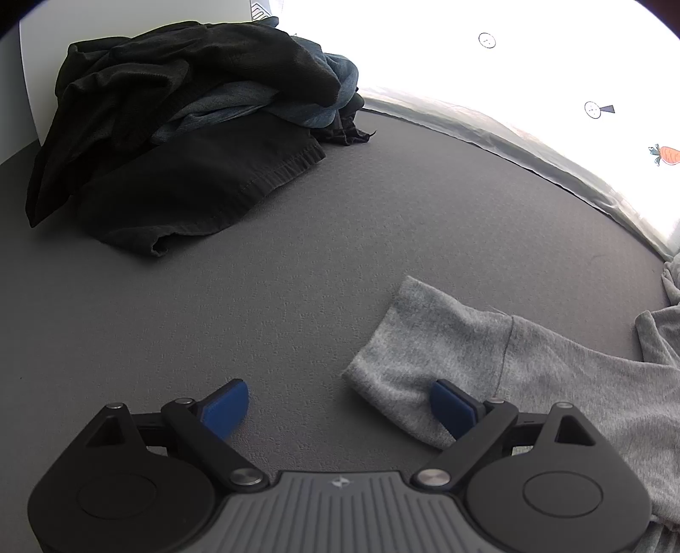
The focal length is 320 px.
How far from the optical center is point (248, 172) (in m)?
0.242

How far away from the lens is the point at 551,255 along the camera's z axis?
9.71 inches

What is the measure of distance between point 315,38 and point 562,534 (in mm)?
681

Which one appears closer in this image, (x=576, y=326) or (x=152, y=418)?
(x=152, y=418)

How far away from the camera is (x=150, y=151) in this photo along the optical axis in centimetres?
21.0

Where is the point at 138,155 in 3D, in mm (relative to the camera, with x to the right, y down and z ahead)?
(-175, -136, 213)

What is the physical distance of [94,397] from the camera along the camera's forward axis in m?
0.143

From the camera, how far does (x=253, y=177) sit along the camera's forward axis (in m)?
0.244

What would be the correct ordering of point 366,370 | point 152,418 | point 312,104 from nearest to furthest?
1. point 152,418
2. point 366,370
3. point 312,104

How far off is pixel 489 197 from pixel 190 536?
1.190 feet

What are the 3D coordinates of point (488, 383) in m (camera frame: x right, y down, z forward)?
(0.079, 0.038, 0.153)

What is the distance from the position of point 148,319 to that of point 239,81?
0.214 m

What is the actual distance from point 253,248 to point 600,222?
1.419 feet

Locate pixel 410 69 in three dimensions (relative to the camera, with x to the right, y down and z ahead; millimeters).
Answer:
(123, -416, 419)

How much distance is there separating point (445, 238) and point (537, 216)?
0.473 ft

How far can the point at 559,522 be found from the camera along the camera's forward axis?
3.9cm

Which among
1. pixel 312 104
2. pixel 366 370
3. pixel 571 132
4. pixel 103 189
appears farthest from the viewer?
pixel 571 132

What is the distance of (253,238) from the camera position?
9.26 inches

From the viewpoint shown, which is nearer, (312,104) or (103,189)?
(103,189)

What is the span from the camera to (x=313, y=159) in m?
0.305

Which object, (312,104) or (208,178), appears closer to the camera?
(208,178)

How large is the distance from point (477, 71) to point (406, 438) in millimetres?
527

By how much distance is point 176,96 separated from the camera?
19.7 cm
